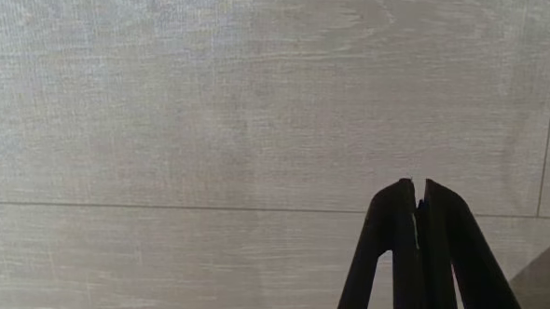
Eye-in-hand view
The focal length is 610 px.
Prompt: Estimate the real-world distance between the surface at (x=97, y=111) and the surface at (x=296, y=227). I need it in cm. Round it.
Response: I'd say 16 cm.

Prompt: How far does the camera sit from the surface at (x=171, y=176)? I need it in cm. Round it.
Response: I'd estimate 47 cm.

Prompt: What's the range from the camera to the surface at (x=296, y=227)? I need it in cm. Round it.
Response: Its depth is about 46 cm.

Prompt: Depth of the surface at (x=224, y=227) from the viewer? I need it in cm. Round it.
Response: I'd say 47 cm.

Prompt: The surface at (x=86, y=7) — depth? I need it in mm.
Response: It's roughly 440 mm from the lens.

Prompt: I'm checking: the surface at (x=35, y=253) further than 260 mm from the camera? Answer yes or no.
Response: Yes.

